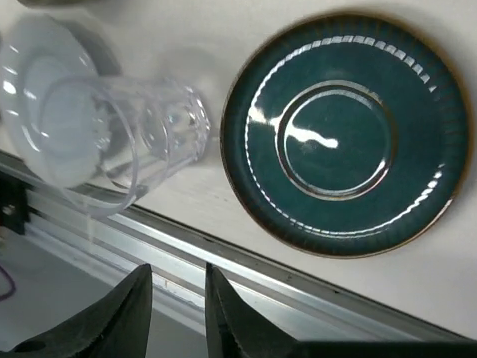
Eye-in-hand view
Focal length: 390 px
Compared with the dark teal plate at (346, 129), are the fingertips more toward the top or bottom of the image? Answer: Bottom.
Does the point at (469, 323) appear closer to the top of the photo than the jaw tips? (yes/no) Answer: No.
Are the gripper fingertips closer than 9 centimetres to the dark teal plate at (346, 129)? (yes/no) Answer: No.
